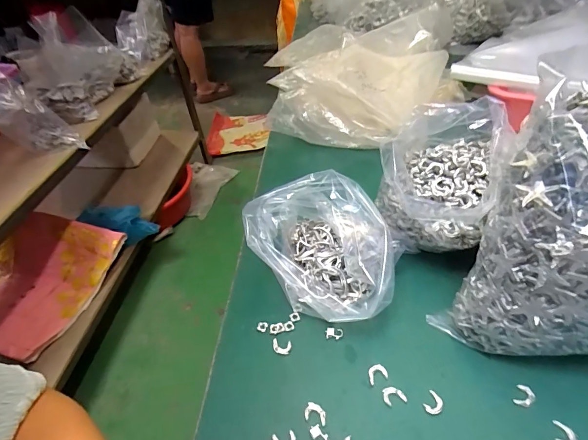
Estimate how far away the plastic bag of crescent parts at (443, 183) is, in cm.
39.3
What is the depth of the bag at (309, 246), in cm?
36.8
